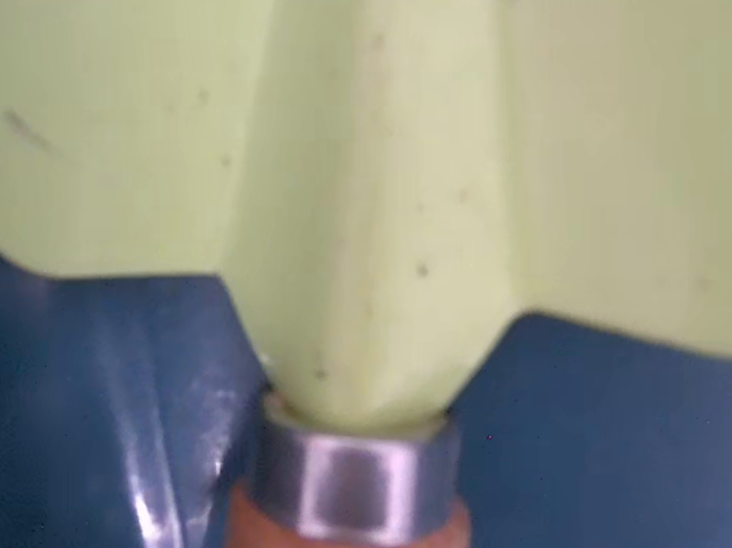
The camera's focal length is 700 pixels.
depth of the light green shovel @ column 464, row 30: 5 centimetres
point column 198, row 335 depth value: 7 centimetres
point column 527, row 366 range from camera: 7 centimetres
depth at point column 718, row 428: 7 centimetres
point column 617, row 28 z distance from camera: 5 centimetres
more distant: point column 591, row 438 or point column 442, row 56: point column 591, row 438
